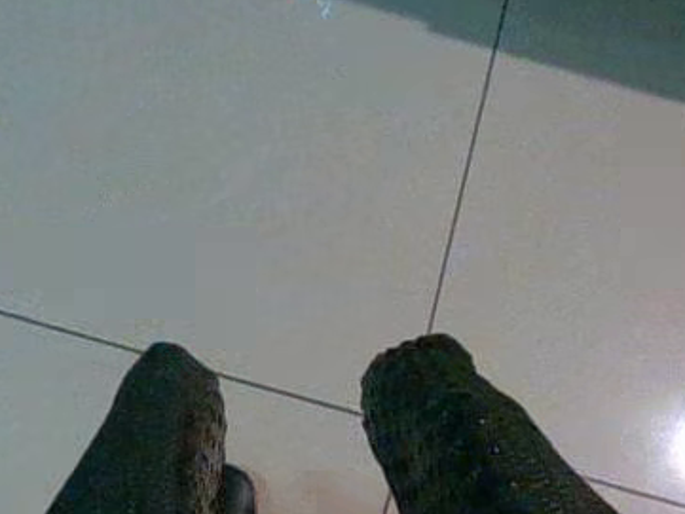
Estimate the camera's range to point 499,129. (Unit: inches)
28.5 inches
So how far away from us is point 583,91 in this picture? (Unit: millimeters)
737 millimeters
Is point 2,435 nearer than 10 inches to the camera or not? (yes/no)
No
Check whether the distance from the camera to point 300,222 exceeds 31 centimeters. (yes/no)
Yes
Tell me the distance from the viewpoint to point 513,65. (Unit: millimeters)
742 millimeters
